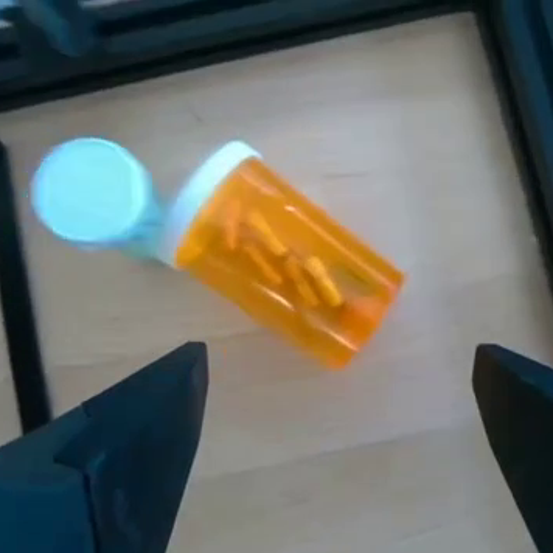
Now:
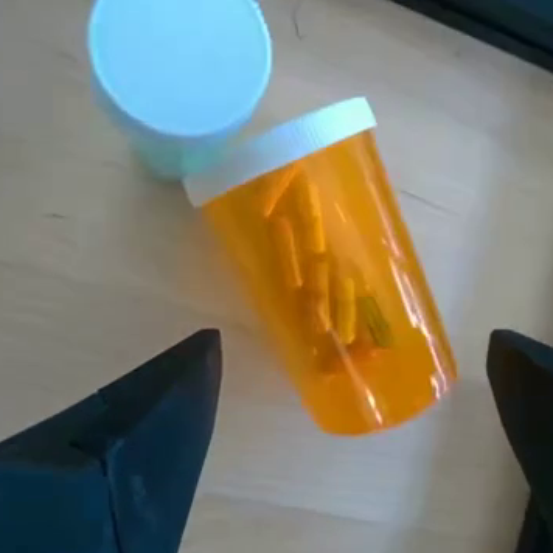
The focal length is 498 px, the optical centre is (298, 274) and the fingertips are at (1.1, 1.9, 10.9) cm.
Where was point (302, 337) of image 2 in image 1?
[287, 320]
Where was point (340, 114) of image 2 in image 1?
[221, 159]
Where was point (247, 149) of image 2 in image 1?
[172, 217]
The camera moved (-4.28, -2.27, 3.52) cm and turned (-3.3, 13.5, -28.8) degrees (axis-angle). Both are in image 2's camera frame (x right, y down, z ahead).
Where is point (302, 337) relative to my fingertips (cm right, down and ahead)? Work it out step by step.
Same point in image 1: (287, 320)
Lens distortion: small
With the camera's turn undone = (287, 320) rotated by (3.3, -13.5, 28.8) degrees = (157, 252)
Parallax in x = 157 - 302 = -145 px
Pixels from centre = 157 - 298 = -141 px
Depth = (focal length * move right - pixels from centre * move ahead) / parallax = (498 * (-4.28) - (-141) * 3.52) / (-145) = (-2131.44 - (-496.32)) / (-145) = -1635.12 / (-145) = 11.3 cm
Right of the camera = (x - centre x) * depth / focal length = (302 - 298) * 11.3 / 498 = 0.1 cm
Down from the camera = (y - centre y) * depth / focal length = (337 - 274) * 11.3 / 498 = 1.4 cm
Offset = (right, down, depth) - fingertips = (0.1, 1.4, 11.3) - (1.1, 1.9, 10.9) = (-1.0, -0.5, 0.4) cm
Is that point where the fingertips would close? yes
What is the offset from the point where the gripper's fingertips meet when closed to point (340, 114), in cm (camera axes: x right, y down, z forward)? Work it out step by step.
Same point in image 1: (221, 159)
Lens distortion: small
With the camera's turn undone = (221, 159) rotated by (3.3, -13.5, 28.8) degrees = (176, 68)
Parallax in x = 176 - 340 = -164 px
Pixels from centre = 176 - 298 = -122 px
Depth = (focal length * move right - pixels from centre * move ahead) / parallax = (498 * (-4.28) - (-122) * 3.52) / (-164) = (-2131.44 - (-429.44)) / (-164) = -1702 / (-164) = 10.4 cm
Right of the camera = (x - centre x) * depth / focal length = (340 - 298) * 10.4 / 498 = 0.9 cm
Down from the camera = (y - centre y) * depth / focal length = (114 - 274) * 10.4 / 498 = -3.3 cm
Offset = (right, down, depth) - fingertips = (0.9, -3.3, 10.4) - (1.1, 1.9, 10.9) = (-0.2, -5.2, -0.5) cm
Is that point where the fingertips would close? no
